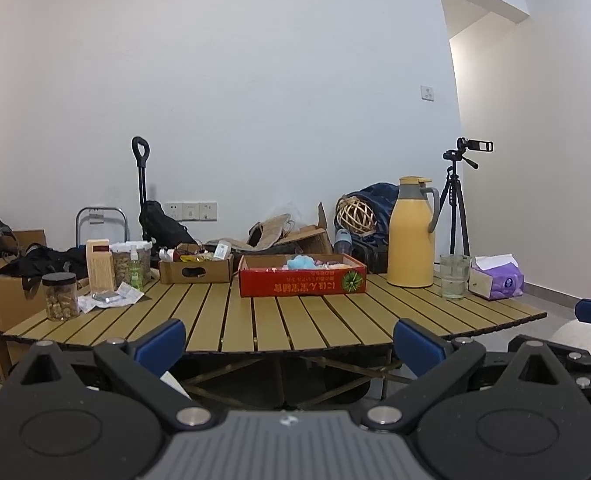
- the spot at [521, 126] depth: 2.132 metres
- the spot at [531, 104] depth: 1.991 metres
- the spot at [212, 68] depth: 1.448 metres
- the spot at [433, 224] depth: 0.832 metres
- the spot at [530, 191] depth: 2.107 metres
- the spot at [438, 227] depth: 1.702 metres
